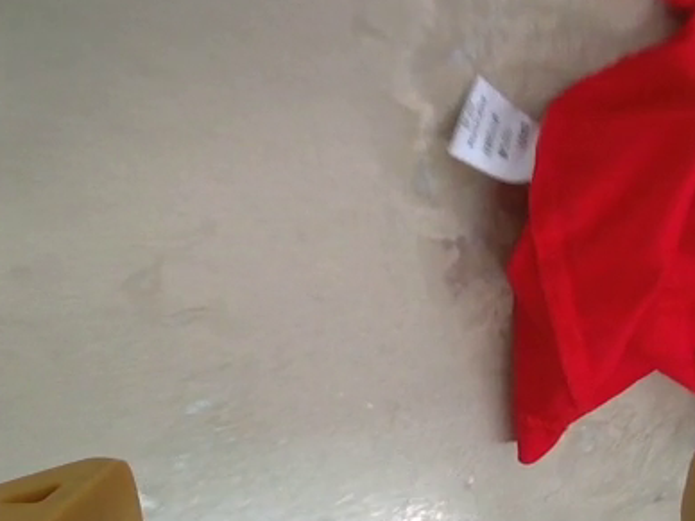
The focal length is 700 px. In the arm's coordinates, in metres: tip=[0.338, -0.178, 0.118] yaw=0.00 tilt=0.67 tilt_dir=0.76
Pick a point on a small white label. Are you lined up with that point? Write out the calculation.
Small white label: pixel (497, 135)
Spot straight below the gripper: (210, 354)
Offset right in the image ≈ 0.089 m
Offset up in the image ≈ 0.063 m
Image right, in the arm's axes = (cos(yaw), sin(yaw)) = (cos(0.00), sin(0.00)) = (1.000, 0.000)
Image up, in the arm's axes = (-sin(yaw), cos(yaw)) = (0.000, 1.000)
Move = offset right × image right + offset up × image up = 0.089 × (1.000, 0.000) + 0.063 × (0.000, 1.000) = (0.089, 0.063) m
Target = tip + move = (0.338, -0.178) + (0.089, 0.063) = (0.427, -0.115) m
Distance to move = √(0.089² + 0.063²) = 0.109 m
Lined up (within 0.02 m)? 0.109 ≥ 0.02, so no
